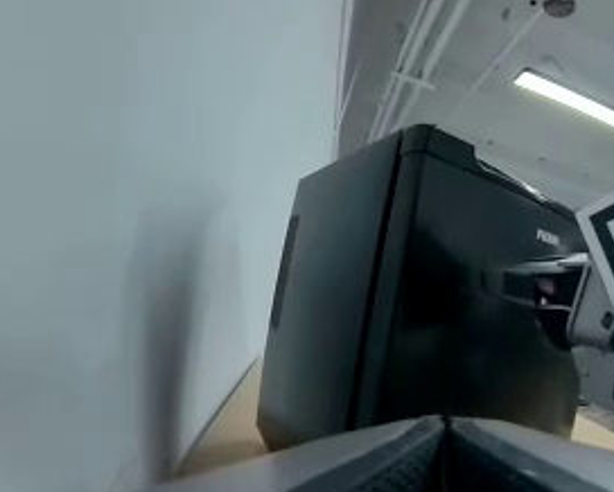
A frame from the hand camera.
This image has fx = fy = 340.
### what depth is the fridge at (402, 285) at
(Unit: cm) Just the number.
29.3

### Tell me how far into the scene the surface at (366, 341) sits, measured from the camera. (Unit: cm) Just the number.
31.1

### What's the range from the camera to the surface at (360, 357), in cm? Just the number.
31.5

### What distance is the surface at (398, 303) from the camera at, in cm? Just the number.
29.3

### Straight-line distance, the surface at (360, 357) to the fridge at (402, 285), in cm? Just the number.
8.3

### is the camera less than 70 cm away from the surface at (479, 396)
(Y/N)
Y

